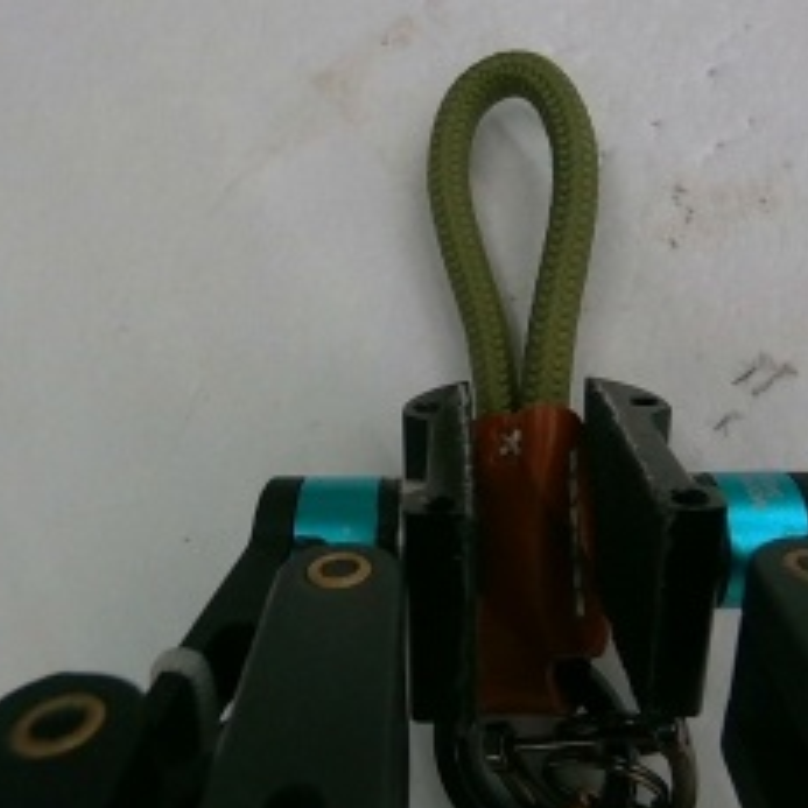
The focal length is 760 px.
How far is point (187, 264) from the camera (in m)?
0.14
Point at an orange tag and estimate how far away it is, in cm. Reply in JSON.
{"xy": [540, 620], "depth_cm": 8.9}
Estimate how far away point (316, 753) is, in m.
0.05
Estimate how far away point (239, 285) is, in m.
0.14
